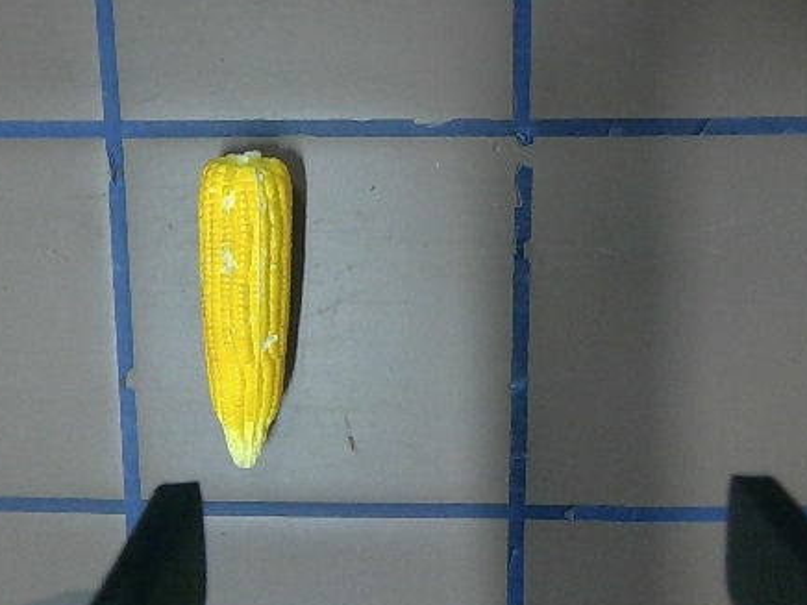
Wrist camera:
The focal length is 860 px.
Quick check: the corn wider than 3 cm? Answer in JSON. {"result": true}
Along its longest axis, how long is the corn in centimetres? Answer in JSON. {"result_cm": 18.7}
